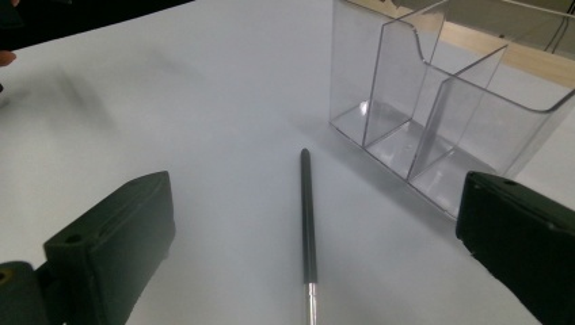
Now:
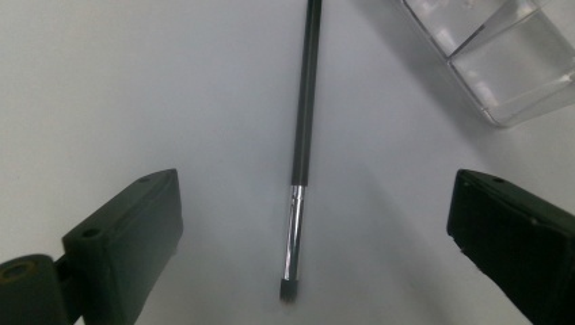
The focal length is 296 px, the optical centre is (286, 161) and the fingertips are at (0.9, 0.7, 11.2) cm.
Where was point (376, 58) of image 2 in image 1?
[355, 187]
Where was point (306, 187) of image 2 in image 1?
[317, 284]
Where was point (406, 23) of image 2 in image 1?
[371, 164]
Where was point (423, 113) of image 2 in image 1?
[399, 219]
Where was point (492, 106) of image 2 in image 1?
[450, 208]
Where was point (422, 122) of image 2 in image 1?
[400, 226]
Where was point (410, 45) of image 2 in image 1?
[378, 177]
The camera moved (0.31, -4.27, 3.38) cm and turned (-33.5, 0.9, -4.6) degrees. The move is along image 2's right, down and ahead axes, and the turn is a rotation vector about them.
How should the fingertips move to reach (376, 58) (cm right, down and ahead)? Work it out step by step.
Same point in image 1: (355, 187)
Lens distortion: small
Corrected for the turn = (355, 187) rotated by (33.5, -0.9, 4.6) degrees = (364, 7)
Parallax in y = 7 − 58 = -51 px
Pixels from centre = 7 − 161 = -154 px
Depth = (focal length × move down − pixels from centre × move ahead) ÷ parallax = (296 × (-4.27) − (-154) × 3.38) ÷ (-51) = (-1263.92 − (-520.52)) ÷ (-51) = -743.4 ÷ (-51) = 14.6 cm
Right of the camera = (x − centre x) × depth ÷ focal length = (376 − 286) × 14.6 ÷ 296 = 4.4 cm
Down from the camera = (y − centre y) × depth ÷ focal length = (58 − 161) × 14.6 ÷ 296 = -5.1 cm
From the fingertips = (right, down, depth) − fingertips = (4.4, -5.1, 14.6) − (0.9, 0.7, 11.2) = (3.5, -5.8, 3.4) cm
If I closed now, would that point be between the fingertips? no
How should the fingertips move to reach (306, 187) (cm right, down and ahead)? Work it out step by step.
Same point in image 1: (317, 284)
Lens distortion: small
Corrected for the turn = (317, 284) rotated by (33.5, -0.9, 4.6) degrees = (308, 106)
Parallax in y = 106 − 187 = -81 px
Pixels from centre = 106 − 161 = -55 px
Depth = (focal length × move down − pixels from centre × move ahead) ÷ parallax = (296 × (-4.27) − (-55) × 3.38) ÷ (-81) = (-1263.92 − (-185.9)) ÷ (-81) = -1078.02 ÷ (-81) = 13.3 cm
Right of the camera = (x − centre x) × depth ÷ focal length = (306 − 286) × 13.3 ÷ 296 = 0.9 cm
Down from the camera = (y − centre y) × depth ÷ focal length = (187 − 161) × 13.3 ÷ 296 = 1.2 cm
From the fingertips = (right, down, depth) − fingertips = (0.9, 1.2, 13.3) − (0.9, 0.7, 11.2) = (0.0, 0.5, 2.1) cm
If I closed now, would that point be between the fingertips? no
